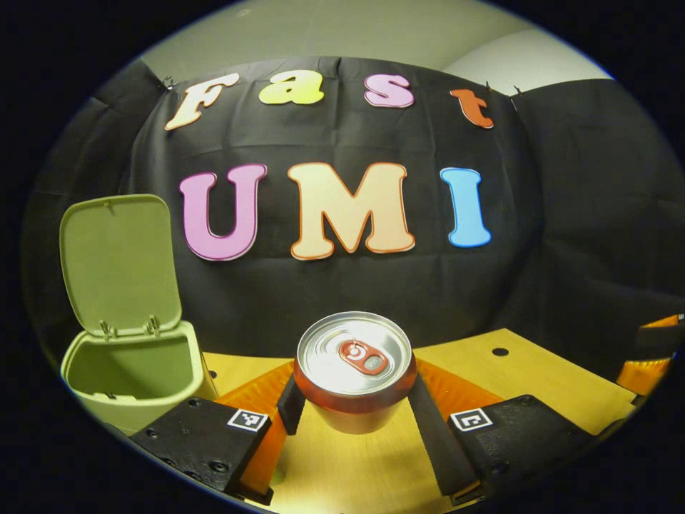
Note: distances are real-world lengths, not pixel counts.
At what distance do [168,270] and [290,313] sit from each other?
0.42 meters

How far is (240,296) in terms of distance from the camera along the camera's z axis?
59.5 cm

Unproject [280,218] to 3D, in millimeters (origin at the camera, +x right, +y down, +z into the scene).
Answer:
(-170, -119, 587)

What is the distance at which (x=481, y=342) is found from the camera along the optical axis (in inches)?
22.78

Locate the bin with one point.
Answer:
(135, 371)

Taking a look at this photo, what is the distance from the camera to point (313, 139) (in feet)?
1.92

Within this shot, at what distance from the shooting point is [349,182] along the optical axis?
594 millimetres

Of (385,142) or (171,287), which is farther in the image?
(385,142)

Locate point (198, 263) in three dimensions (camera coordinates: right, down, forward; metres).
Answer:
(-0.432, 0.019, 0.575)

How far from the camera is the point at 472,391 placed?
80 millimetres

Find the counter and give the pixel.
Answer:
[546, 378]

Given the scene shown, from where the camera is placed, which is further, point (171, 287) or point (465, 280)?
point (465, 280)

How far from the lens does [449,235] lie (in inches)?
23.54

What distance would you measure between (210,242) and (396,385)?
0.64 meters

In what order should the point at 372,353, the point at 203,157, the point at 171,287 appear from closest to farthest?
the point at 372,353 → the point at 171,287 → the point at 203,157

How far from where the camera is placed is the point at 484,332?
621 mm

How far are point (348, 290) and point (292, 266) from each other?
0.560 ft

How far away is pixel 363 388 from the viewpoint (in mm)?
88

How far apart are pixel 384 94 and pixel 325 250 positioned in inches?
25.32

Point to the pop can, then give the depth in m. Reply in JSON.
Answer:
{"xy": [356, 371], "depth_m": 0.096}
